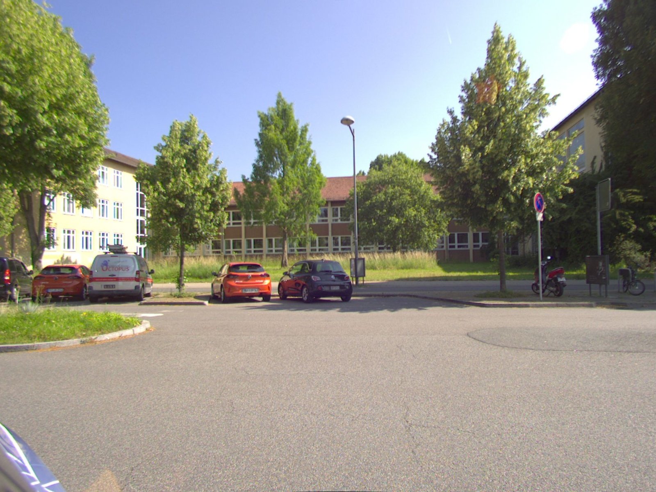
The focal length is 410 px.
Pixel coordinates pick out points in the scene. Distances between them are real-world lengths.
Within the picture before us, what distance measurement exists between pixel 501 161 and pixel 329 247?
127 ft

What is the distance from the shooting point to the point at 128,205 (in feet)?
164

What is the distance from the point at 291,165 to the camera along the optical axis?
32806 millimetres

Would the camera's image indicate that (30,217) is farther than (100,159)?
Yes

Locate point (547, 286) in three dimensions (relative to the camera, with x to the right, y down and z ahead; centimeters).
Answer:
(734, 132, 1340)

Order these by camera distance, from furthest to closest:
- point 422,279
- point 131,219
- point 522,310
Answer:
point 131,219 > point 422,279 > point 522,310

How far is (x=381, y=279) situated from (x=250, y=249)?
32.8 metres

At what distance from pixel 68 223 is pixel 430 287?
3801 centimetres

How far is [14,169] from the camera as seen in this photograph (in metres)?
9.02

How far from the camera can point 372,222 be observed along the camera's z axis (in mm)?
38858

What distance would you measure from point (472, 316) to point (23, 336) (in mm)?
8690

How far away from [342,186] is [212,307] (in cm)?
4915

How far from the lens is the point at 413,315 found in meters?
10.00

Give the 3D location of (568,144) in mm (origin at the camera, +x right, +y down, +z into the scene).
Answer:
(7545, -3082, 12578)

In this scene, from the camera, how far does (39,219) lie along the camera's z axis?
38286 millimetres

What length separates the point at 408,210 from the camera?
104 ft

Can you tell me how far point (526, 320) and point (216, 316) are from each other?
7427 millimetres

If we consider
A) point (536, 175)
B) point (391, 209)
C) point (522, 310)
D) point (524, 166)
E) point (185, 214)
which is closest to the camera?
point (522, 310)

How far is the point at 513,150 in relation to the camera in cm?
1267

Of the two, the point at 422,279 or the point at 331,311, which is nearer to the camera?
the point at 331,311

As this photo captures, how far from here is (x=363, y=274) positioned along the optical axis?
1989 centimetres

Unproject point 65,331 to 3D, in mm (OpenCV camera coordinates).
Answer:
(-4570, 1440, 7303)

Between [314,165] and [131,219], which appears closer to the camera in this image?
[314,165]
